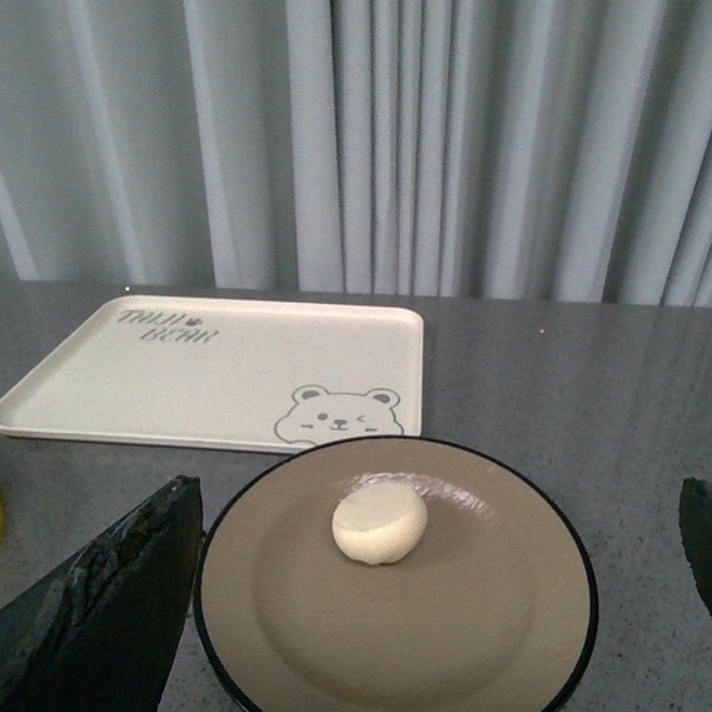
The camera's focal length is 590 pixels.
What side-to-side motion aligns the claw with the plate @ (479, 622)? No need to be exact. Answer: It's 5 centimetres right.
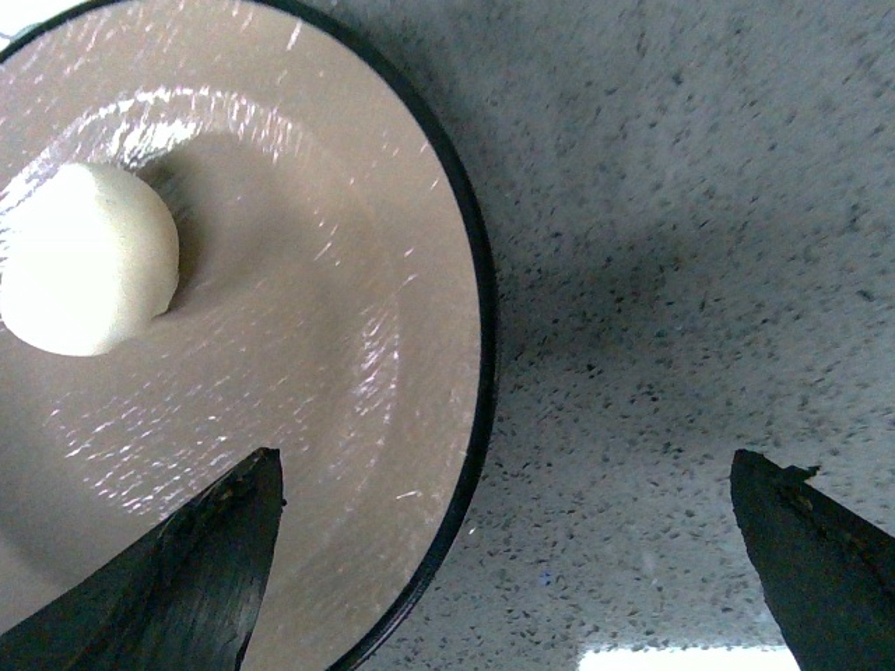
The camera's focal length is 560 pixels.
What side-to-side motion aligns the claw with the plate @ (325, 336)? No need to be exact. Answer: It's 5 centimetres left.
